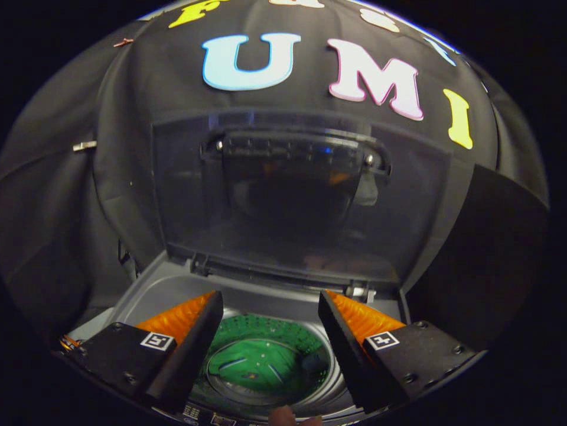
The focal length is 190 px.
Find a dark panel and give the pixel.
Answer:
[486, 266]

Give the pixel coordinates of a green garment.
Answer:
(265, 364)

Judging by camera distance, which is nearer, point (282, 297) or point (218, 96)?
point (282, 297)

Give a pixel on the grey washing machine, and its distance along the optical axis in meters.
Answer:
[168, 290], 0.209 meters

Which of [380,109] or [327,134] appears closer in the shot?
[327,134]

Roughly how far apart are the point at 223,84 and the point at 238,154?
46.7cm

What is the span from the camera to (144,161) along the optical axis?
539 millimetres

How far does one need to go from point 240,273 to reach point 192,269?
70 millimetres

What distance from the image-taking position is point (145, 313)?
0.166 m

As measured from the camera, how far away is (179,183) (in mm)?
211

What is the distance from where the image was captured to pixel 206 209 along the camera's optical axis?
220 millimetres

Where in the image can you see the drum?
(268, 331)

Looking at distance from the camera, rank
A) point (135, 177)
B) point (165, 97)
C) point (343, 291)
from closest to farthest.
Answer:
point (343, 291)
point (165, 97)
point (135, 177)

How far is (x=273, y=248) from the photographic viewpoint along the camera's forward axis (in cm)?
22.9

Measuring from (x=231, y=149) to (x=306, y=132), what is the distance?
7.8 cm

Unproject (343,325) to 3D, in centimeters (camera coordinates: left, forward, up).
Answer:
(-3.7, 9.2, -7.6)

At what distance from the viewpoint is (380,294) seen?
22.5 cm

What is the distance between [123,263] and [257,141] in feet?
3.897

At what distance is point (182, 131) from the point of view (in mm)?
186

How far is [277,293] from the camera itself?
231 mm

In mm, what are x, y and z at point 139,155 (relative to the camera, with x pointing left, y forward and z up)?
(516, 528, 249)
